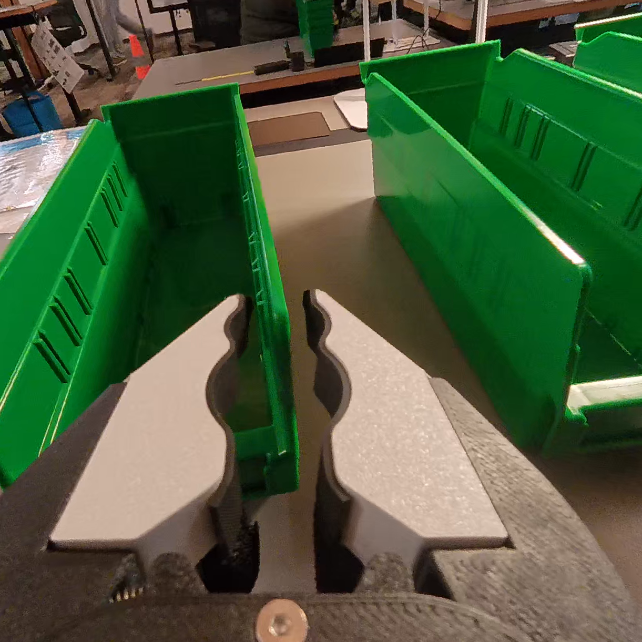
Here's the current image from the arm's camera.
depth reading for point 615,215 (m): 0.240
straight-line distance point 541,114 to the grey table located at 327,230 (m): 0.158
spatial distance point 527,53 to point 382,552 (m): 0.345
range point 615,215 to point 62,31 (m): 6.173
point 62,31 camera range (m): 4.592
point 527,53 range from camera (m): 0.305
